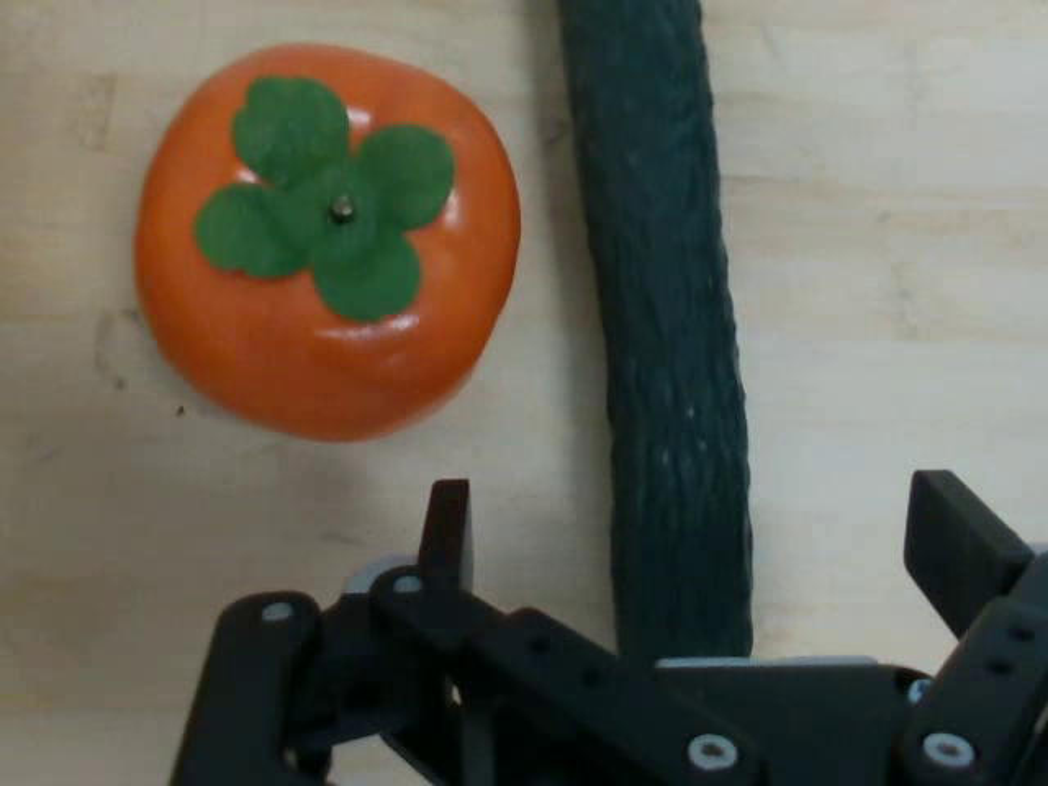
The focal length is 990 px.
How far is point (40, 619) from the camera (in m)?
0.233
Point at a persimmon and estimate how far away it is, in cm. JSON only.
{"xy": [329, 233], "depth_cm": 20.3}
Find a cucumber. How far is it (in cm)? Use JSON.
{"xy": [634, 53], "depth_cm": 24.7}
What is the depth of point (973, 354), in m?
0.272
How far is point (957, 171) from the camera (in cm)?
28.5
